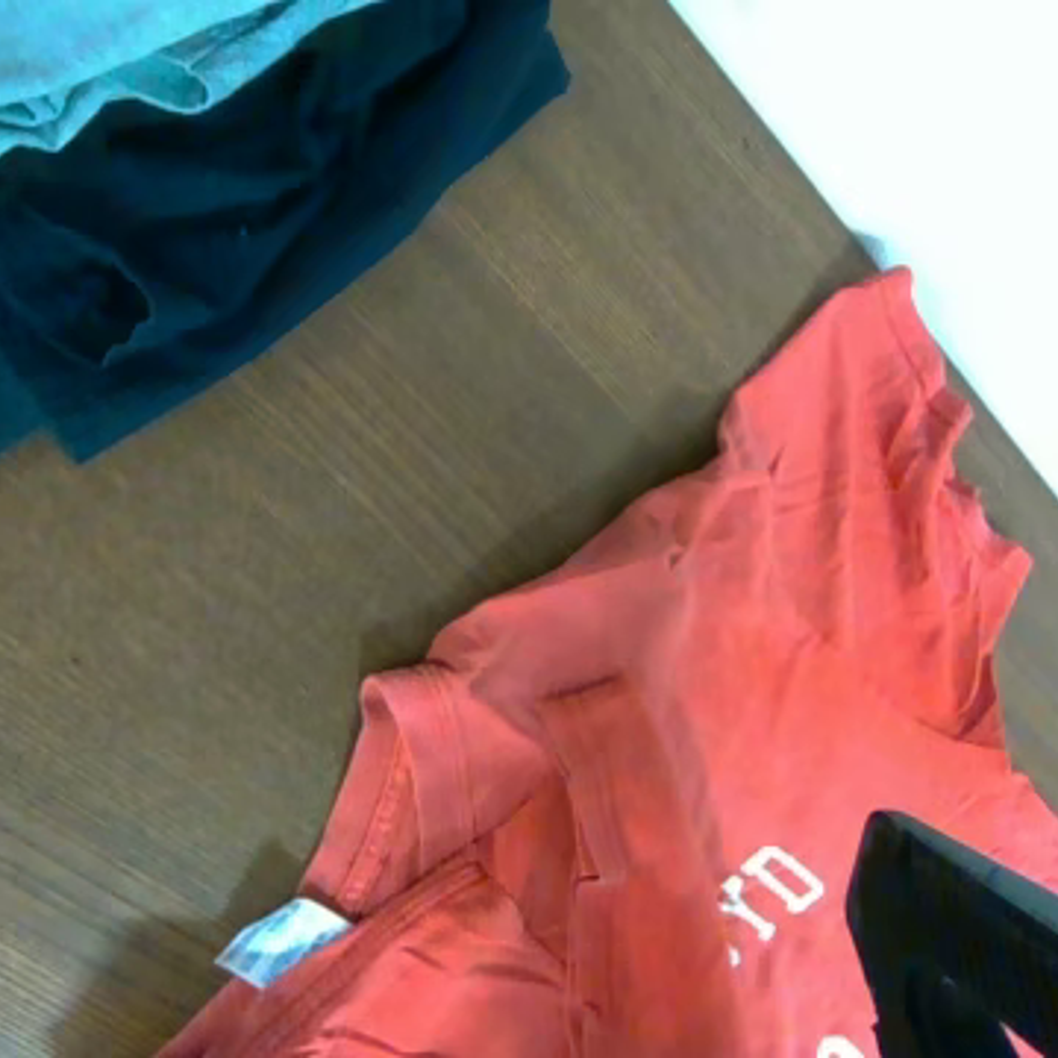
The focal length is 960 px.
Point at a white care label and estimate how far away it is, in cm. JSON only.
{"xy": [298, 927], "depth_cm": 32.0}
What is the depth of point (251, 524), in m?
0.321
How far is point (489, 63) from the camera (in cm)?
31.6
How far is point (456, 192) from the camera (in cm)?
35.3
